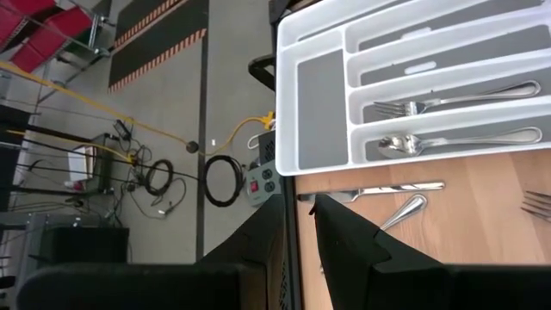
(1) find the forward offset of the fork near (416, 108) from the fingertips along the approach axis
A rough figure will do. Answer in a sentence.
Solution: The approach-axis offset between the TCP and the fork near (416, 108) is 304 millimetres.
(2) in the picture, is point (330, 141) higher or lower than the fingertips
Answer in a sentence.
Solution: In the picture, point (330, 141) appears higher than the fingertips.
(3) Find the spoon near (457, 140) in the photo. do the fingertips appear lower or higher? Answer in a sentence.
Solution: The fingertips are lower in the photo.
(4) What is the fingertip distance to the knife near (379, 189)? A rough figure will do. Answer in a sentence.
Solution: Measured at the fingertips, my distance to the knife near (379, 189) is 331 millimetres.
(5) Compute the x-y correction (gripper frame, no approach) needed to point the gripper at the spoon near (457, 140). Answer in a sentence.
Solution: In the gripper's frame, pointing the fingers straight at the spoon near (457, 140) calls for a shift of 226 millimetres to the right and 48 millimetres down.
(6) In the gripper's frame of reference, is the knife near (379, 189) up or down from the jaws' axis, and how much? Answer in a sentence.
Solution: The up/down offset of the knife near (379, 189) from the tool axis, in the gripper's own frame, is 127 millimetres down.
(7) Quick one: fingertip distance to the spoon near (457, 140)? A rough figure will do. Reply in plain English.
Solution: Straight-line range from the fingertips to the spoon near (457, 140): 344 millimetres.
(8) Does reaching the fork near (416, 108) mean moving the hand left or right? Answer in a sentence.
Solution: With the gripper as reference, the fork near (416, 108) sits to the right.
